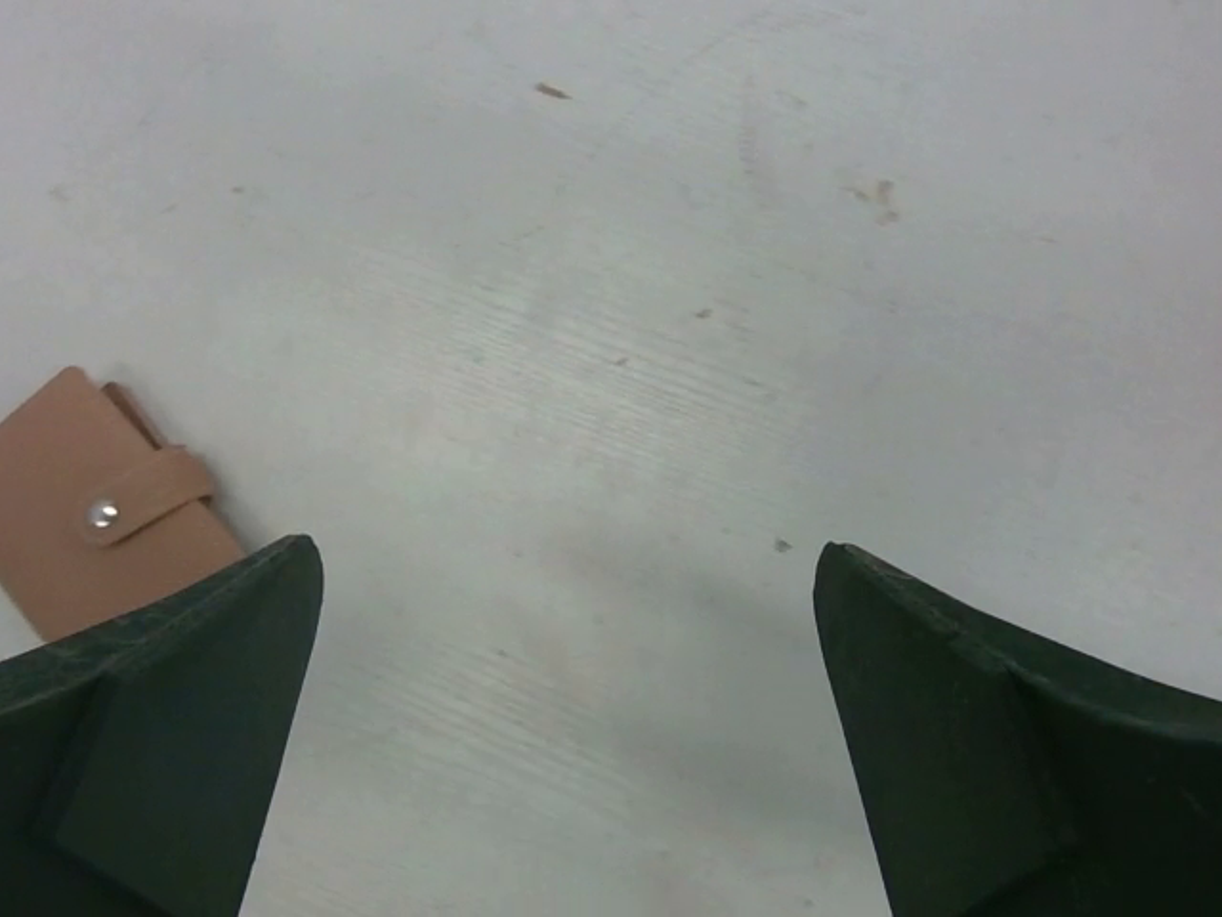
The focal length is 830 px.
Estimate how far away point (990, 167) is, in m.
0.292
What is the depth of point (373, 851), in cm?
29.4
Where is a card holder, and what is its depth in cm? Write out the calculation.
Location: (73, 497)
Edges: (1, 584), (174, 445)
Size in pixels = sqrt((174 - 1)^2 + (584 - 445)^2) = 222 px
True size: about 8.0 cm
Distance = focal length * true size / size in pixels = 830 * 8.0 / 222 = 29.9 cm
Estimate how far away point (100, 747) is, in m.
0.079
